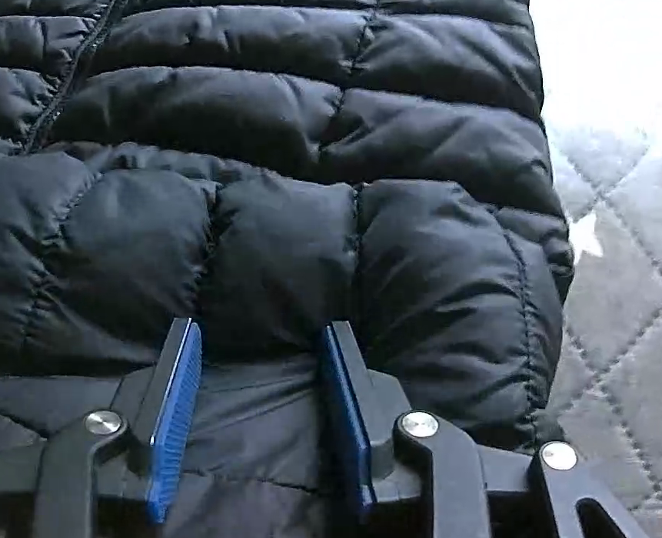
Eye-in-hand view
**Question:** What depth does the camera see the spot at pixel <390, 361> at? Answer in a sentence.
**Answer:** From where the picture was taken, the spot at pixel <390, 361> is about 11.6 cm away.

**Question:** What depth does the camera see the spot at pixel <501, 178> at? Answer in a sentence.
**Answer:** From where the picture was taken, the spot at pixel <501, 178> is about 14.7 cm away.

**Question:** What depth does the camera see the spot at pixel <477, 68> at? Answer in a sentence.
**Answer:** From where the picture was taken, the spot at pixel <477, 68> is about 16.7 cm away.

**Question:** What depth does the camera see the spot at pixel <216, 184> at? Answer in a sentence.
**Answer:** From where the picture was taken, the spot at pixel <216, 184> is about 14.4 cm away.

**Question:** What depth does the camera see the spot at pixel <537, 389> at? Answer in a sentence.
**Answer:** From where the picture was taken, the spot at pixel <537, 389> is about 10.8 cm away.

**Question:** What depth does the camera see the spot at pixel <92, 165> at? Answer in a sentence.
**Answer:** From where the picture was taken, the spot at pixel <92, 165> is about 16.1 cm away.

